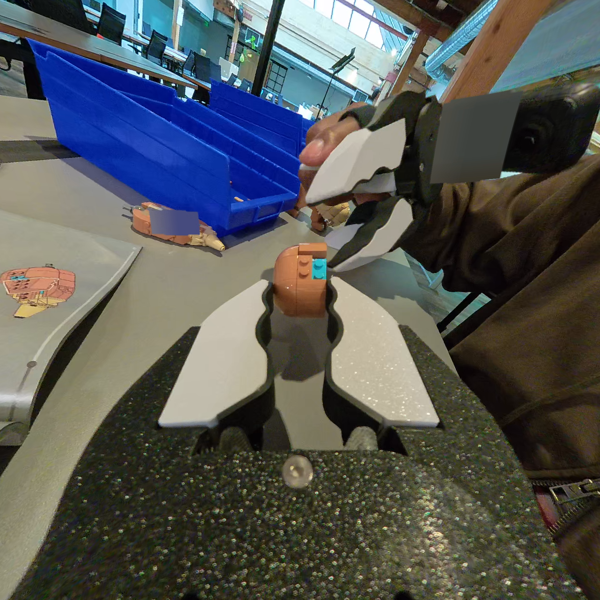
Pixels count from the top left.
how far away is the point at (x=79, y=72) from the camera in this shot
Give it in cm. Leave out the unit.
27.1
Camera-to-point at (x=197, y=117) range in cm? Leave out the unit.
45.4
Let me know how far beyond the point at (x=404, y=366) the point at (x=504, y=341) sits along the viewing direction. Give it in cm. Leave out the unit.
20.8
